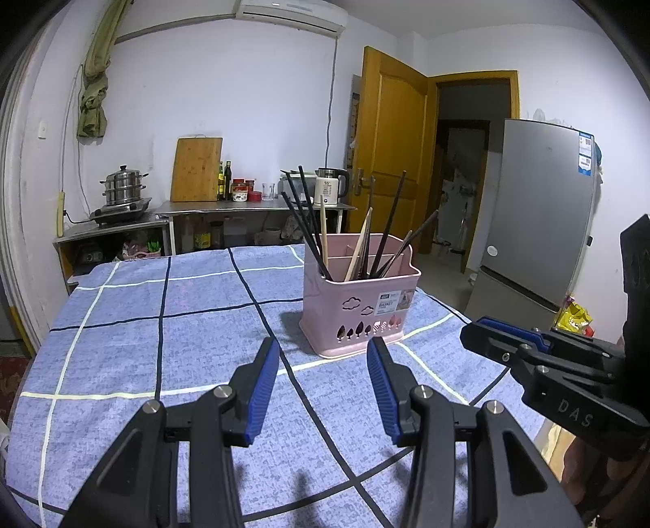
When pixel (357, 265) and pixel (507, 199) are compared by distance to the camera, the closer is pixel (357, 265).
Between pixel (362, 122) and pixel (449, 223), the greater distance from the camera belongs to pixel (449, 223).
Pixel (324, 265) has a depth from the camera of 28.6 centimetres.
Comparing how far pixel (250, 479) and pixel (482, 389) are from the camera, the farther is pixel (482, 389).
